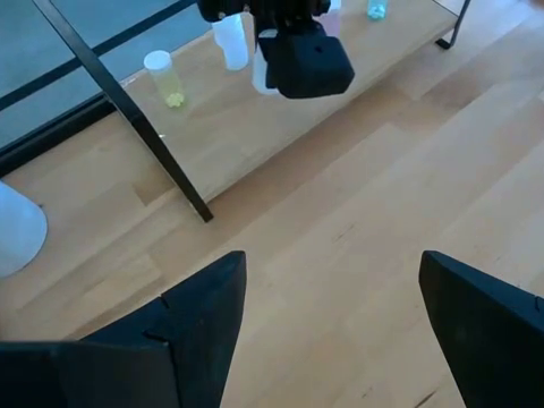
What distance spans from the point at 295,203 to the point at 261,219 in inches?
1.65

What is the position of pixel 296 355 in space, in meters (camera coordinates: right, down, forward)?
(0.023, 0.143, 0.344)

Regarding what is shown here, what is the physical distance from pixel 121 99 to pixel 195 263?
0.19 meters

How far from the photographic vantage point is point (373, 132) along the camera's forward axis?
44.3cm

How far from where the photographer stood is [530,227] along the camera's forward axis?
37.3 centimetres

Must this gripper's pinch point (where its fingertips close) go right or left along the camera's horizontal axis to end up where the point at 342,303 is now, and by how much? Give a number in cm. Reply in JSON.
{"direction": "right", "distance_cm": 5.3}

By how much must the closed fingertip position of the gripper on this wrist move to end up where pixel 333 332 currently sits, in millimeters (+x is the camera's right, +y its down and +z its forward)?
(42, 104, 241)

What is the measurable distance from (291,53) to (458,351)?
0.25 m

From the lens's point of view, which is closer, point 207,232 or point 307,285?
point 307,285

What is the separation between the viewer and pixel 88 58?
0.925 feet

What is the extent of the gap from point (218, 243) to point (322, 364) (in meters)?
0.16

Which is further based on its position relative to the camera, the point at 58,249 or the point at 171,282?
the point at 58,249

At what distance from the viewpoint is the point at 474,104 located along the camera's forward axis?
1.466 ft

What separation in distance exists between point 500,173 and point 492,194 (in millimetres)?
30

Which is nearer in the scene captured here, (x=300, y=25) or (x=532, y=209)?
(x=300, y=25)

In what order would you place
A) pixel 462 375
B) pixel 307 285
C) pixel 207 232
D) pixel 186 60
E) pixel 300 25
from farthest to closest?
1. pixel 186 60
2. pixel 207 232
3. pixel 307 285
4. pixel 300 25
5. pixel 462 375

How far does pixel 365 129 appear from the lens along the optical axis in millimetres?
445

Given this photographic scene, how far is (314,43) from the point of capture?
0.936ft

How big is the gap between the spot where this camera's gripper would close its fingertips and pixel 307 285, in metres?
0.27

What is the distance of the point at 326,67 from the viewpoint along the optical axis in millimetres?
278

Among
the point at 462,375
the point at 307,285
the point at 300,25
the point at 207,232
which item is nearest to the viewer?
the point at 462,375

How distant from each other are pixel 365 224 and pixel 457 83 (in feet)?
0.79

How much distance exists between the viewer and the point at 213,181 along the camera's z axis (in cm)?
38.3

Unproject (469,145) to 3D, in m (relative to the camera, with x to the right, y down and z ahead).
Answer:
(0.237, -0.070, 0.423)

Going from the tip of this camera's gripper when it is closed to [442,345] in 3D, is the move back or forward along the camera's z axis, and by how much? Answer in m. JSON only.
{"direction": "back", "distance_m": 0.020}

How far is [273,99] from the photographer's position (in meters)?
0.42

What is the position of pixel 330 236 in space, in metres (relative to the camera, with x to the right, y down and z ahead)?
(0.063, 0.035, 0.391)
